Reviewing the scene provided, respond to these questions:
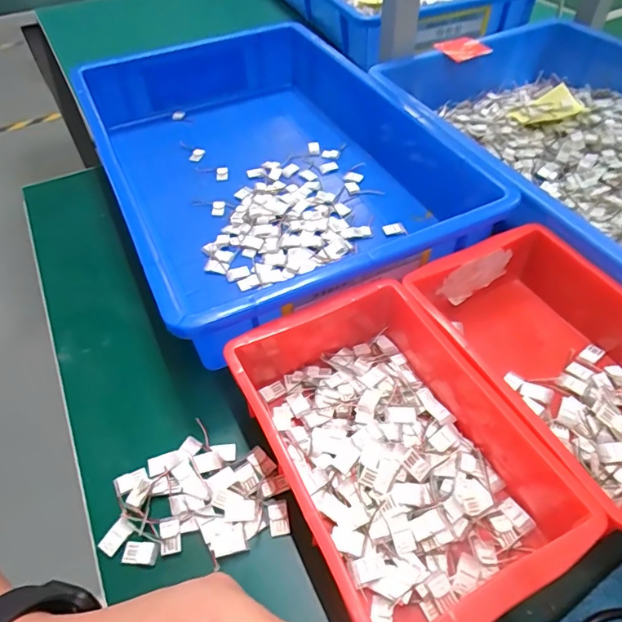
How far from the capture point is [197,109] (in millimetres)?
570

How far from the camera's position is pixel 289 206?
46.2 cm

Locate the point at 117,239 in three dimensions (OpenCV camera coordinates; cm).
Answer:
(-17.9, -6.6, 44.1)

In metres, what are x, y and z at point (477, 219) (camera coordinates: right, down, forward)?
(0.125, -0.069, 0.359)

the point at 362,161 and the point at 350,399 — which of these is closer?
the point at 350,399

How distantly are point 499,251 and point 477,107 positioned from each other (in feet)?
0.849

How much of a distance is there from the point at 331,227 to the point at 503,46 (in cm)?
30.9

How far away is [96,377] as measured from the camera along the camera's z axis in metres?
0.362

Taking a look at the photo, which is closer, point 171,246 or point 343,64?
point 171,246

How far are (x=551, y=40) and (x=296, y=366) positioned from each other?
480 mm

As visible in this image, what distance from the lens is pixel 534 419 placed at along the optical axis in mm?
315

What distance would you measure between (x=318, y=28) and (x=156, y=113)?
0.999 feet

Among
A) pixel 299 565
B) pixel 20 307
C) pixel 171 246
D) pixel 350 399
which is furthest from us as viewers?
pixel 20 307

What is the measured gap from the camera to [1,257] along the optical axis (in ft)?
4.342

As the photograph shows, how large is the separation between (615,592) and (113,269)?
0.416 metres

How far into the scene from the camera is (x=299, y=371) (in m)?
0.346

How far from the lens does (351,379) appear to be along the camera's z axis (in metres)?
0.339

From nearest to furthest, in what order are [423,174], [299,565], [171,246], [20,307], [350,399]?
1. [299,565]
2. [350,399]
3. [171,246]
4. [423,174]
5. [20,307]

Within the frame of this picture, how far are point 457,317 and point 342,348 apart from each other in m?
0.096

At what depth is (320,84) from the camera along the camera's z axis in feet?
1.858

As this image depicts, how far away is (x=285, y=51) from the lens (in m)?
0.568

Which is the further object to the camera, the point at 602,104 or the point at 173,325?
the point at 602,104

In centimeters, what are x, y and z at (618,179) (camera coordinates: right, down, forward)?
(28.7, -12.3, 44.6)
